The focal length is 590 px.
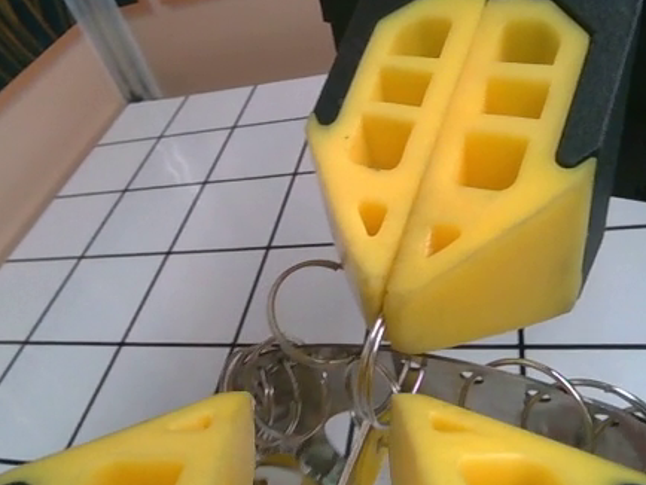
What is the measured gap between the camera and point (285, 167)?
581mm

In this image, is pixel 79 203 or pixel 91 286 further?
pixel 79 203

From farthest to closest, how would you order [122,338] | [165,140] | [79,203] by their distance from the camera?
[165,140], [79,203], [122,338]

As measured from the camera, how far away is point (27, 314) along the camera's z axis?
1.729ft

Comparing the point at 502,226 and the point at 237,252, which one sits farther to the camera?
the point at 237,252

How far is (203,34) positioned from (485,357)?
61.1 centimetres

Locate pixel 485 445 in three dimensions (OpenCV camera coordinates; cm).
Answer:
(2.0, 2.5, 7.5)

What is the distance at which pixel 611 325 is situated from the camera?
14.35 inches

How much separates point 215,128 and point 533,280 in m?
0.621

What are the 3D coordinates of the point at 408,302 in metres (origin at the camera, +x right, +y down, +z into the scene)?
(0.013, 0.009, 0.090)

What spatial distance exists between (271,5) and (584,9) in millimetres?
700

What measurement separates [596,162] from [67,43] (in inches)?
31.64

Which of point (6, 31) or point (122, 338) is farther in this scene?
point (6, 31)

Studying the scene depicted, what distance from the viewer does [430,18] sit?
0.111 metres

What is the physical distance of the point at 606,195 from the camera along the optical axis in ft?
0.346

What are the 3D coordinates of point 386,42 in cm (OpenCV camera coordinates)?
(1.2, -3.9, 11.1)

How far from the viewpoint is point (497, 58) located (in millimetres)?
104

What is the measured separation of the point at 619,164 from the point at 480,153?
2.50 inches

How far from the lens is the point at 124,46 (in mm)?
807

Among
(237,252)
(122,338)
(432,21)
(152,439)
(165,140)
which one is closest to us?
(152,439)

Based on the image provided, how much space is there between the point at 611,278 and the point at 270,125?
393 millimetres

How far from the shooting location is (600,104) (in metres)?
0.091

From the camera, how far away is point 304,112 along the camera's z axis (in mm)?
649
